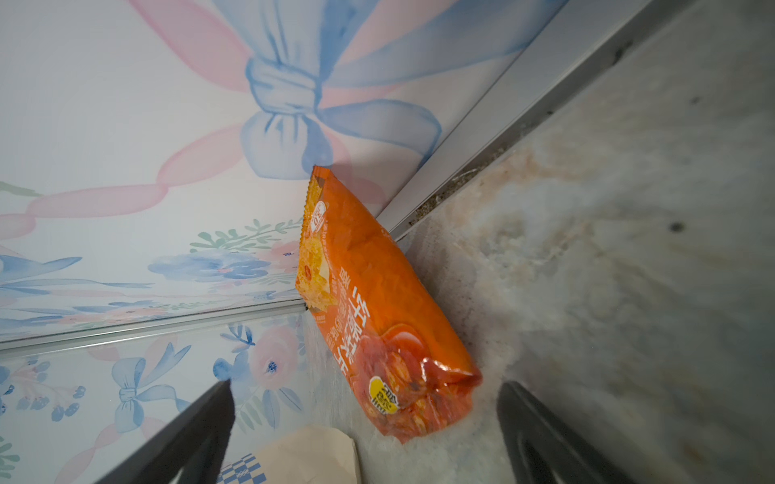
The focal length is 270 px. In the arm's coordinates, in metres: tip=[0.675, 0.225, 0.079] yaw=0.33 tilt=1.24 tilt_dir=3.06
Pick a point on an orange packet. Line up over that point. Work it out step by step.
Orange packet: pixel (413, 375)
Spot straight below the gripper: (431, 382)
Offset right in the picture ≈ -0.010 m
Offset up in the picture ≈ -0.002 m
Picture right, in the arm's axes = (cos(yaw), sin(yaw)) = (cos(0.33), sin(0.33)) = (0.946, 0.324)
Picture up, in the arm's axes = (-sin(yaw), cos(yaw)) = (-0.324, 0.946)
Move = offset right * picture right + offset up * picture up = -0.010 * (0.946, 0.324) + (-0.002) * (-0.324, 0.946) = (-0.009, -0.005) m
Target = tip + move = (0.675, 0.225) + (-0.009, -0.005) = (0.666, 0.220) m
Distance to move = sqrt((-0.009)^2 + (-0.005)^2) = 0.010 m
Lined up already (within 0.02 m)? 0.010 < 0.02, so yes
